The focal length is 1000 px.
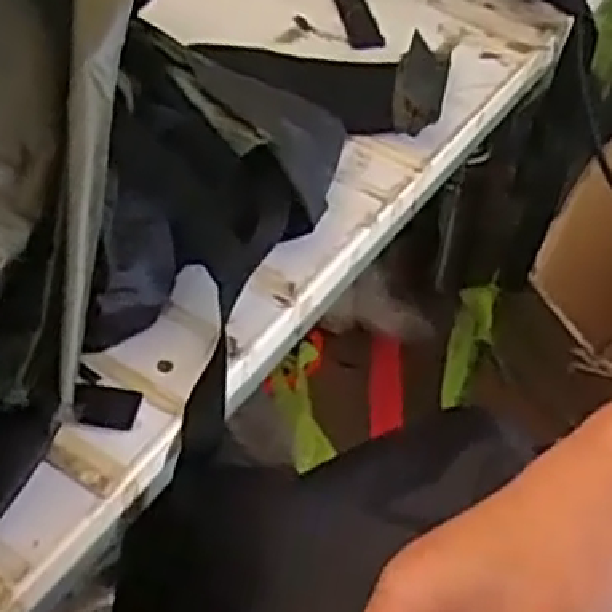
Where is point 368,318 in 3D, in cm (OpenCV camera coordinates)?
(7.5, 1.5, 120.4)

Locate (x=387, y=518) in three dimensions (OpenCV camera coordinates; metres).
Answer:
(0.042, 0.109, 0.523)

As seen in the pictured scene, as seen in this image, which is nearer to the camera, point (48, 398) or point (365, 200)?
point (48, 398)

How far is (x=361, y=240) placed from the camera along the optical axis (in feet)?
1.847

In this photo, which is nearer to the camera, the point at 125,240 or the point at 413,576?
the point at 413,576

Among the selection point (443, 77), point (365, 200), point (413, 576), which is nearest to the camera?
point (413, 576)

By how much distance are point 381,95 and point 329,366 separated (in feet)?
2.207

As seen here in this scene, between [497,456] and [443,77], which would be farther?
[443,77]

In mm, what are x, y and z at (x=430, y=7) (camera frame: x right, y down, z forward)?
(91, -220, 722)

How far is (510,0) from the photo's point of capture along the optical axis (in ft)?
2.333

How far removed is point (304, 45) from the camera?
675mm

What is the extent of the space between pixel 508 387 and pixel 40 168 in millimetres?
635

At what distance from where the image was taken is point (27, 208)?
442 mm

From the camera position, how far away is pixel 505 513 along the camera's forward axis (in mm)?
354

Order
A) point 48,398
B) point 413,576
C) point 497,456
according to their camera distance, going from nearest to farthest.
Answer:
1. point 413,576
2. point 48,398
3. point 497,456

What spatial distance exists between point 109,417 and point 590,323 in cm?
96.9

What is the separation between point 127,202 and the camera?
19.33 inches

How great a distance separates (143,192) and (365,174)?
0.509ft

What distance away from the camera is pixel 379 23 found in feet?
2.310

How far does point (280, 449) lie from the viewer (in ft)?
3.342

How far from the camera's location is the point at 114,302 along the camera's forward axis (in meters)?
0.476

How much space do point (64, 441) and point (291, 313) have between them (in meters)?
0.134

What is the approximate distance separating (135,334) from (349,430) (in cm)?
83.4
